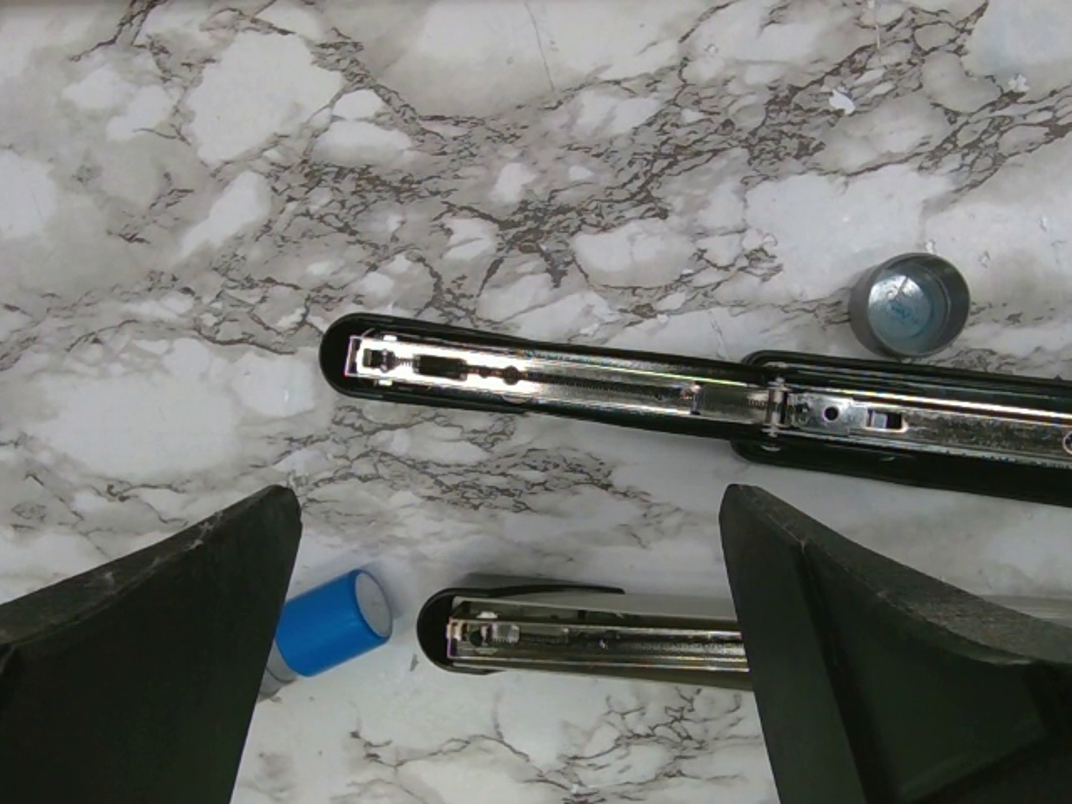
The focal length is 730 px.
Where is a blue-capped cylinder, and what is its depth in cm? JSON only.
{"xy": [330, 623], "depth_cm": 23.6}
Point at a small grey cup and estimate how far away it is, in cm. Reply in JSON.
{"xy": [908, 305], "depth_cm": 22.3}
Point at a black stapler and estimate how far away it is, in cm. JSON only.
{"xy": [769, 402], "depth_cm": 21.8}
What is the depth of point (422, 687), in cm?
26.0
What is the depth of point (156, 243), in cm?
26.2
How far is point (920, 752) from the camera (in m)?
0.075
